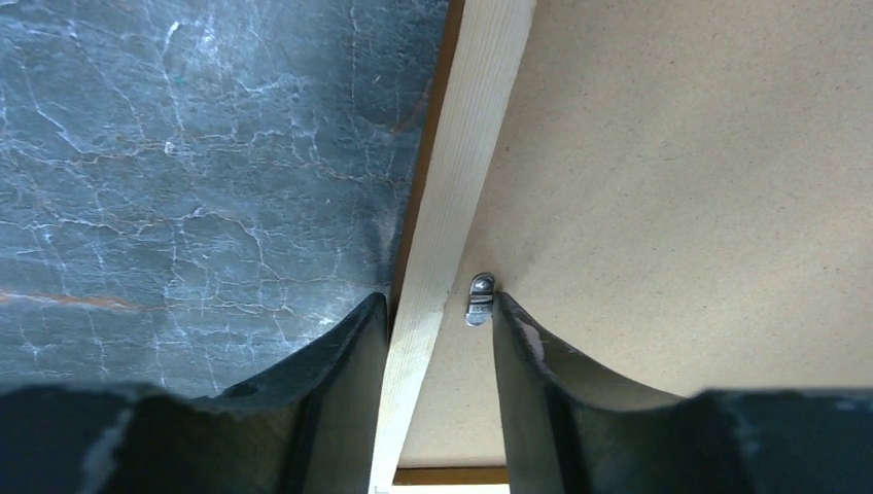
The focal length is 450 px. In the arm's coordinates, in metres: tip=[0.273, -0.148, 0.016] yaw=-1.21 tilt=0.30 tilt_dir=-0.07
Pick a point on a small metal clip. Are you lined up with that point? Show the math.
Small metal clip: pixel (480, 304)
Spot straight below the gripper: (437, 304)
Gap right in the image ≈ 0.016 m
Gap up in the image ≈ -0.006 m
Image right, in the arm's axes = (cos(yaw), sin(yaw)) = (cos(-1.21), sin(-1.21)) = (0.353, -0.936)
Image up, in the arm's axes = (-sin(yaw), cos(yaw)) = (0.936, 0.353)
Move = gap right · image right + gap up · image up = 0.016 · (0.353, -0.936) + (-0.006) · (0.936, 0.353) = (0.000, -0.017) m
New position = tip + move = (0.273, -0.148) + (0.000, -0.017) = (0.273, -0.165) m
Distance to move = √(0.000² + (-0.017)²) = 0.017 m
Lined up (within 0.02 m)? 0.017 < 0.02, so yes
